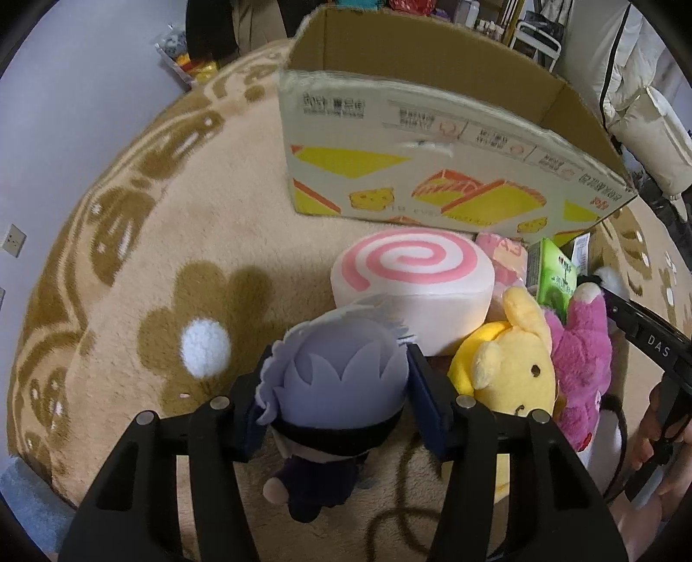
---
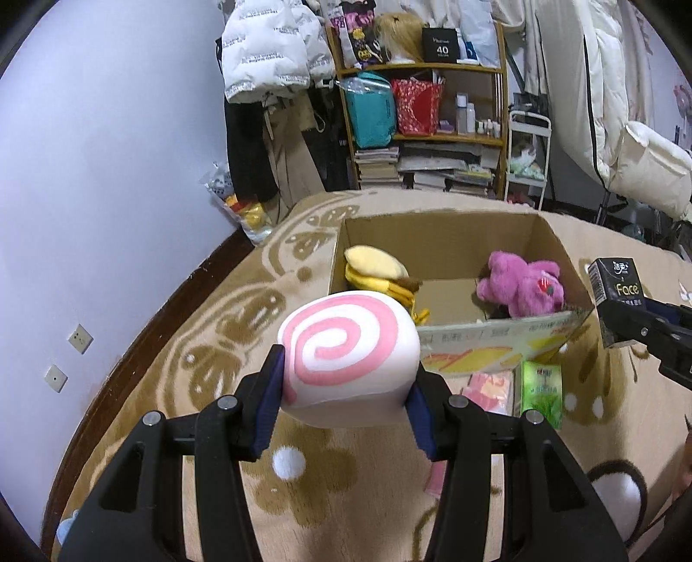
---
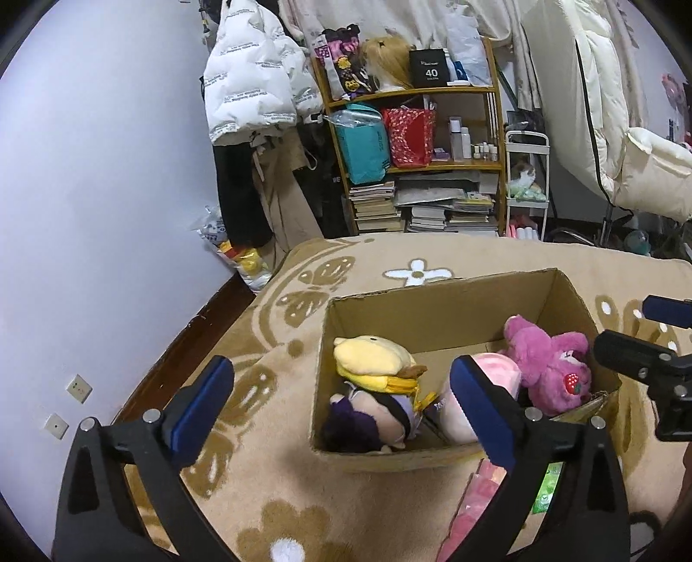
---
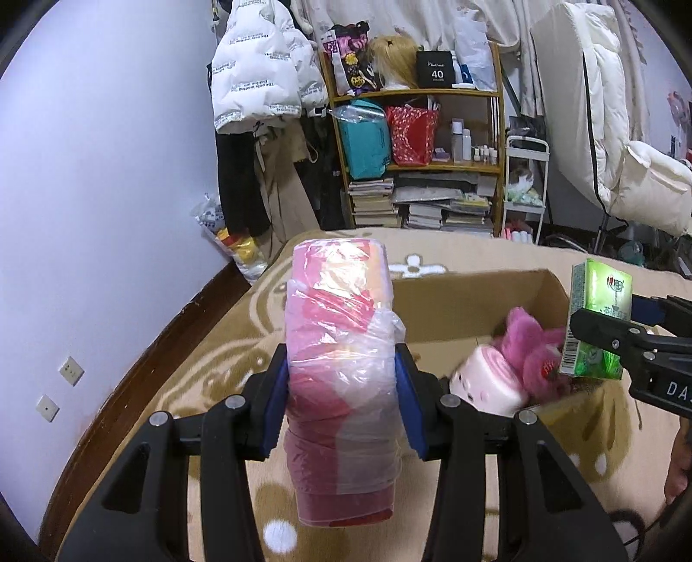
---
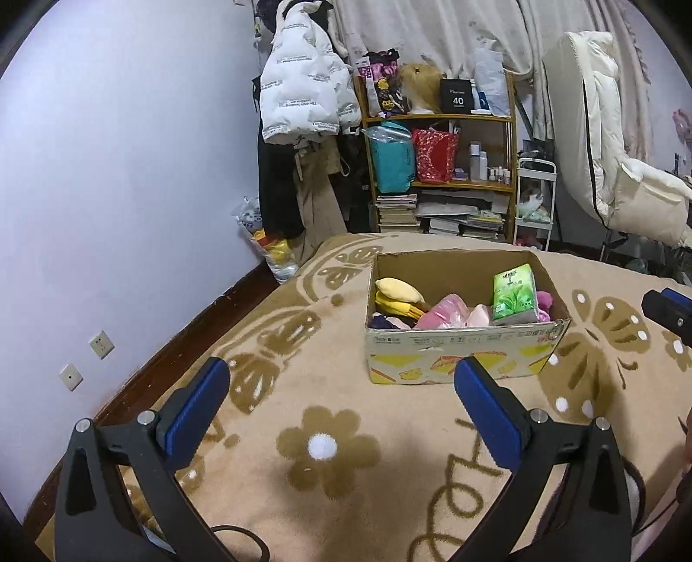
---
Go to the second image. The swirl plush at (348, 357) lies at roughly ten centimetres from the camera.
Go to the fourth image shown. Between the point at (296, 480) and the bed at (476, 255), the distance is forty-eight centimetres.
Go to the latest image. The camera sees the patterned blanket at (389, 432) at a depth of twenty-seven centimetres.
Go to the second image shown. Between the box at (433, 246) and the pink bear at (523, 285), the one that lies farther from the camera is the box.
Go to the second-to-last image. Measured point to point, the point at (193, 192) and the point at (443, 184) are one hundred twelve centimetres apart.
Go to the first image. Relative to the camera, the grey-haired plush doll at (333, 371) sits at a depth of eight centimetres.
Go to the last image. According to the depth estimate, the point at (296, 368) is thirty-seven centimetres from the camera.
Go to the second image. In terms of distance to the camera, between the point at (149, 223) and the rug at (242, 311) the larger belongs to the point at (149, 223).
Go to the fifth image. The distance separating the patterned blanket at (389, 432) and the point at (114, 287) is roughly one hundred six centimetres.
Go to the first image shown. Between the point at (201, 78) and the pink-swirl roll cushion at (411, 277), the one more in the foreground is the pink-swirl roll cushion at (411, 277).
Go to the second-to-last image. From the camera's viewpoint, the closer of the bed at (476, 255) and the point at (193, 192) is the bed at (476, 255).
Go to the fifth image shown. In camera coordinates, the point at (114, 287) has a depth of seventy-five centimetres.
